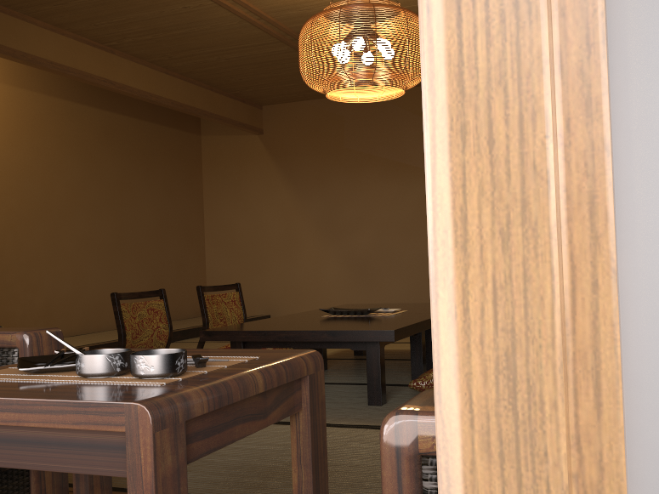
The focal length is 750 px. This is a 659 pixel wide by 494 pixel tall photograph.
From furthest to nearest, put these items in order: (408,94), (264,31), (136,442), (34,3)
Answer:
(408,94)
(264,31)
(34,3)
(136,442)

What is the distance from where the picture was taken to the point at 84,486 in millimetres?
1548

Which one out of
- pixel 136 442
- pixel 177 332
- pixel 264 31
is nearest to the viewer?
pixel 136 442

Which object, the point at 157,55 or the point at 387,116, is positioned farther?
the point at 387,116

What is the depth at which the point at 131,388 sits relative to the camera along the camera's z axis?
105cm

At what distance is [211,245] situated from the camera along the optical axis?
8969mm

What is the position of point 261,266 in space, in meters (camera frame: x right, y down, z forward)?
(-0.78, 0.23, 8.71)

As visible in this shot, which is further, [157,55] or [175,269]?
[175,269]

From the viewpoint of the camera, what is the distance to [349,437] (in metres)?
2.85

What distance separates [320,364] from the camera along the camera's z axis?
4.62 feet

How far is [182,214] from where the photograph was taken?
338 inches

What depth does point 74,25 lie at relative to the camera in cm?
564

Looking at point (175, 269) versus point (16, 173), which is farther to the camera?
point (175, 269)

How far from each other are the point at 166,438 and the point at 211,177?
8.18 meters

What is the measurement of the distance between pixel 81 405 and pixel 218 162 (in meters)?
8.11

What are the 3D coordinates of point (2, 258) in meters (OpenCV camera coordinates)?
(-2.65, 0.10, 6.17)

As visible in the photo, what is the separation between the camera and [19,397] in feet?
3.32

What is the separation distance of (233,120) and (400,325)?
503 centimetres

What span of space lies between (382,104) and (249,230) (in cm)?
211

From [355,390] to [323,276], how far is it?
456cm

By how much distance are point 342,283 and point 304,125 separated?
183 cm

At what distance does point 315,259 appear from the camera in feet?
27.7

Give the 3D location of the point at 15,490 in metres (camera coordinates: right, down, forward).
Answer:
(-0.72, 0.56, 1.75)
